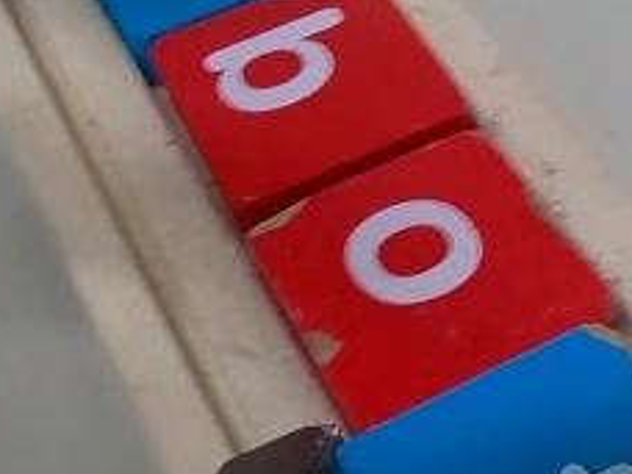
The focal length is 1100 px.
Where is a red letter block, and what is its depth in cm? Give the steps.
Location: (414, 275)
Edges: (294, 332), (544, 219)
Span in the image = √((544 - 294)² + (332 - 219)²) = 274 px
Physical span ≈ 3.1 cm
Distance from the camera = focal length · physical span / span in the image = 1100 · 3.1 / 274 = 12.4 cm
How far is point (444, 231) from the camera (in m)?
0.123
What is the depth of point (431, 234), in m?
0.123
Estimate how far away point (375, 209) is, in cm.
12.5
